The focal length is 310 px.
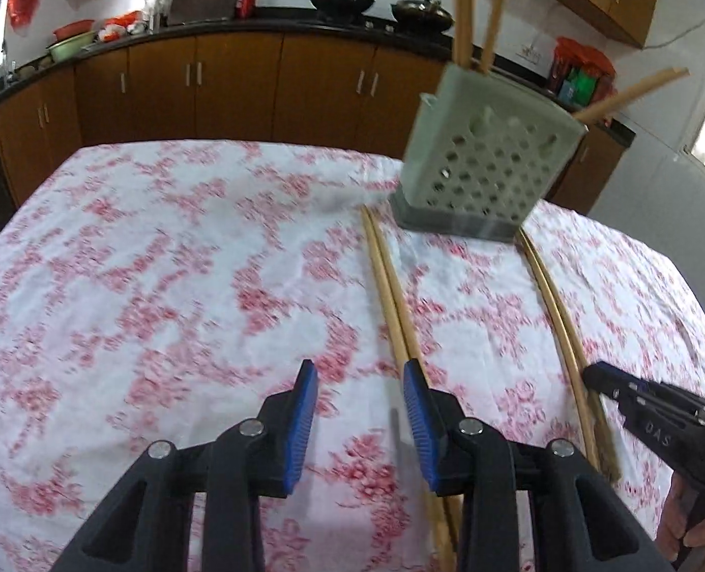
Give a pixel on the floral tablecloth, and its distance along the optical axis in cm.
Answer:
(159,265), 18.1 cm

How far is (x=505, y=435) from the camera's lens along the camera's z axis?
147 mm

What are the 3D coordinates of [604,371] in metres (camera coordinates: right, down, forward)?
(0.175, 0.059, 0.160)

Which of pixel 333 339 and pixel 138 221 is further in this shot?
pixel 138 221

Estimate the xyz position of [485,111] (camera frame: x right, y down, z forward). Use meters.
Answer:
(0.089, -0.119, 0.174)

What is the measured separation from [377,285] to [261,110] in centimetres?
127.9

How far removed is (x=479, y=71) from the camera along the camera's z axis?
15.1 centimetres

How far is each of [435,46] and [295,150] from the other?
3.708 feet

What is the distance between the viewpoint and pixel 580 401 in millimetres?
165

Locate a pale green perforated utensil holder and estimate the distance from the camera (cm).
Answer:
(485, 164), 21.1 cm

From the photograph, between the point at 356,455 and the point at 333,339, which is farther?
the point at 333,339

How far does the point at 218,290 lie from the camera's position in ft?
0.585

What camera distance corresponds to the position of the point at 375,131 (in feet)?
4.140

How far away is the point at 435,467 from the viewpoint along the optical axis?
0.067 m

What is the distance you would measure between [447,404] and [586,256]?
1.166 feet

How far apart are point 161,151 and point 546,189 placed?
0.400m

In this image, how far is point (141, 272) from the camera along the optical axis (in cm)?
17.4

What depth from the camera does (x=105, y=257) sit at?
175 millimetres

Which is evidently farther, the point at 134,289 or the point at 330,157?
the point at 330,157
